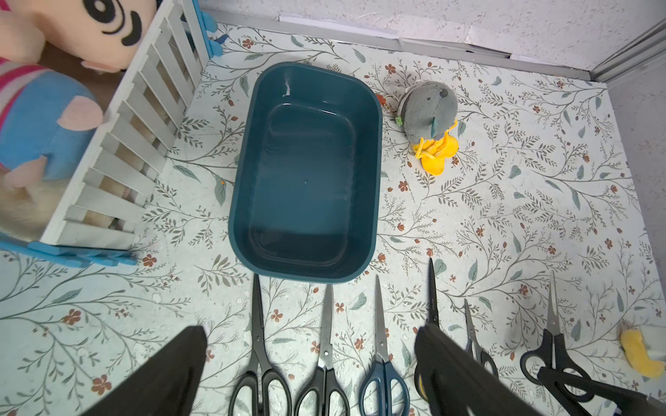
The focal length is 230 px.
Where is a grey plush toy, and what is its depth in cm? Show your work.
Location: (428, 103)
Edge pixels: (411, 86), (443, 134)
Size in pixels = √((443 − 411)² + (134 − 86)²) = 58 px
Real size ≈ 7.8 cm
Depth = focal length × real size / size in pixels = 230 × 7.8 / 58 = 30.9 cm
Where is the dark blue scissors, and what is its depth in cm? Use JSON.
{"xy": [382, 374], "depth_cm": 29.3}
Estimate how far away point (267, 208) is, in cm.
31.4
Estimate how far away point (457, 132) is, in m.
0.386
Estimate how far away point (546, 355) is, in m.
0.302
